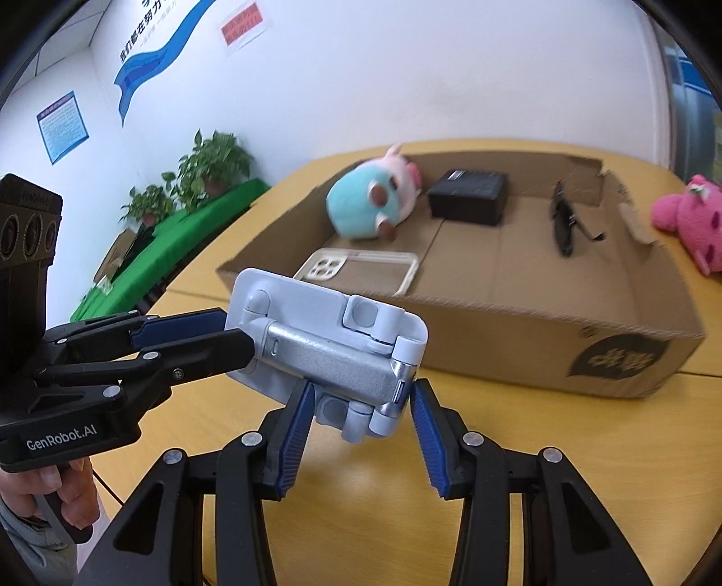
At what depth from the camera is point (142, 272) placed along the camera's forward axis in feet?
2.626

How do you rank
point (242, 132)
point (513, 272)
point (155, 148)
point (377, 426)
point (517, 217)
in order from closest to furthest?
1. point (377, 426)
2. point (513, 272)
3. point (517, 217)
4. point (242, 132)
5. point (155, 148)

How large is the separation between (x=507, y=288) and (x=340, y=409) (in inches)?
8.40

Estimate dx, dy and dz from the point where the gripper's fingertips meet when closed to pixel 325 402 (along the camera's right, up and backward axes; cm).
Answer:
(-1.8, -0.6, 0.6)

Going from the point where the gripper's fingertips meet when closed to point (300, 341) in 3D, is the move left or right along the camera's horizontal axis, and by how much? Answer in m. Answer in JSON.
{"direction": "left", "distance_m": 0.028}

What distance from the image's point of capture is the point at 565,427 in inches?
5.76

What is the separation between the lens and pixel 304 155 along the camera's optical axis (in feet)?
3.252

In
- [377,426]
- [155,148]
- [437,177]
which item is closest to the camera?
[377,426]

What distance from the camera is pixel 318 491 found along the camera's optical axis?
173mm

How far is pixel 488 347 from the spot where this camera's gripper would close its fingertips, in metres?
0.090

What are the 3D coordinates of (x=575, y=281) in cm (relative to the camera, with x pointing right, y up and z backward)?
(22.2, 3.0, -22.5)

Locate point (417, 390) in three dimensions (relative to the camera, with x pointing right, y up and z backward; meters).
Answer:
(0.023, -0.033, -0.108)

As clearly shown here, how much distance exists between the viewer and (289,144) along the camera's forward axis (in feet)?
3.192

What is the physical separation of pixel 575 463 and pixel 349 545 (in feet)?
0.540

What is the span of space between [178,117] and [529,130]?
1.686 m

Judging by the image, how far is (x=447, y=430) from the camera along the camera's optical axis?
81mm

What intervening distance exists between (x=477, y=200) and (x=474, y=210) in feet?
0.053

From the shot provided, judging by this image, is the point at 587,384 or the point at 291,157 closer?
the point at 587,384

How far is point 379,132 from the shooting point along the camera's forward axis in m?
0.809

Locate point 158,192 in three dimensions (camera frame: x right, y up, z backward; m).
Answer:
(-1.544, 0.900, -1.543)

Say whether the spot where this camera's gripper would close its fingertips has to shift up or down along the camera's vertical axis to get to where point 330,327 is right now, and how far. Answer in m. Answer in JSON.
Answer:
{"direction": "up", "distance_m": 0.029}

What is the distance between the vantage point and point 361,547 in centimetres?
13.5

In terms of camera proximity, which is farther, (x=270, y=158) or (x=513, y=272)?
(x=270, y=158)

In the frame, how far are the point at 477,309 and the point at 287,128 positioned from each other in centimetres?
112.4

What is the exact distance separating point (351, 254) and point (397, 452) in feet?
0.823

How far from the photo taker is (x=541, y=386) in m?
0.170

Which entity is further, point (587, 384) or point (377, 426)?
point (587, 384)
